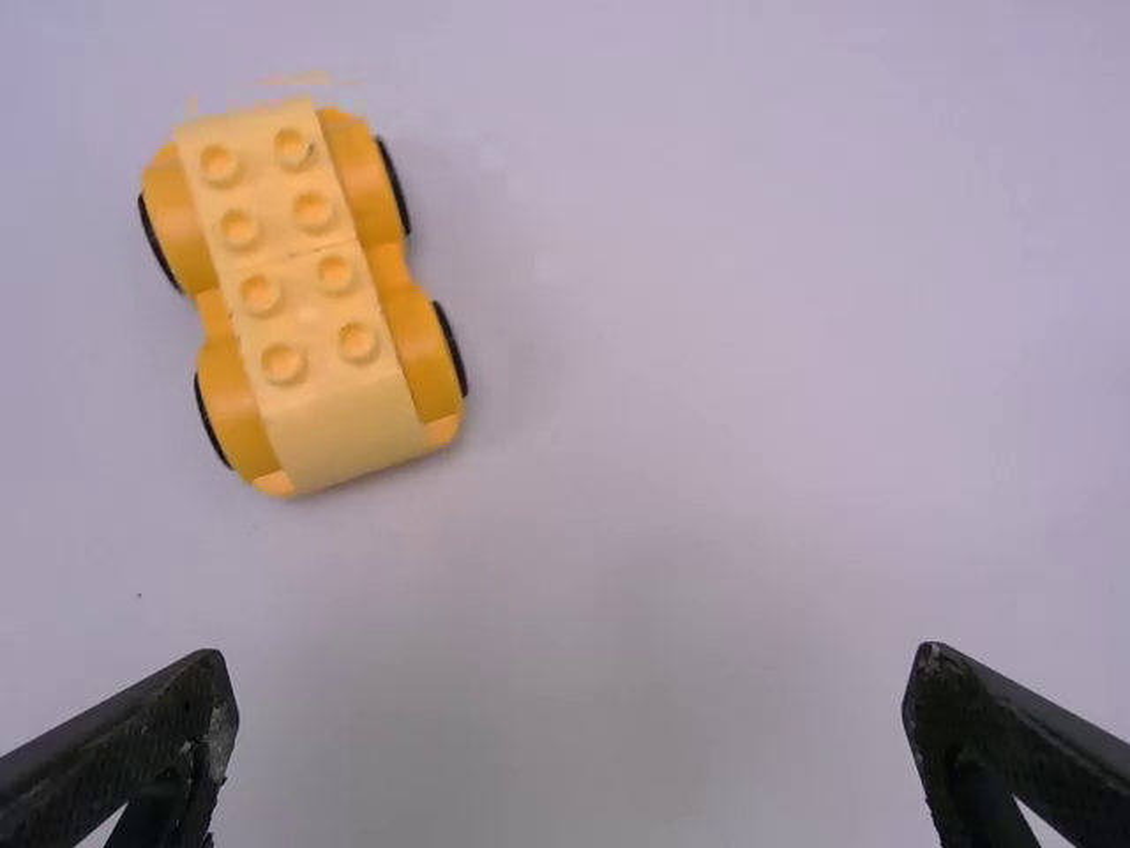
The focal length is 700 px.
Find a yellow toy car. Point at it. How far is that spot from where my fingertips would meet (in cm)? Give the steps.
Where the fingertips would meet: at (572, 686), depth ~ 9.5 cm
Yellow toy car: at (315, 320), depth ~ 15.1 cm
Ahead = object depth - fingertip depth = 15.1 - 9.5 = 5.6 cm
Right of the fingertips ~ -5.6 cm
Down from the fingertips ~ -5.9 cm
Distance = sqrt(ahead**2 + right**2 + down**2) = sqrt(5.6**2 + (-5.6)**2 + (-5.9)**2) = 9.9 cm
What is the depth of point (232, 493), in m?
0.179
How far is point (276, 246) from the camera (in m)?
0.153
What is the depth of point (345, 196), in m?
0.160
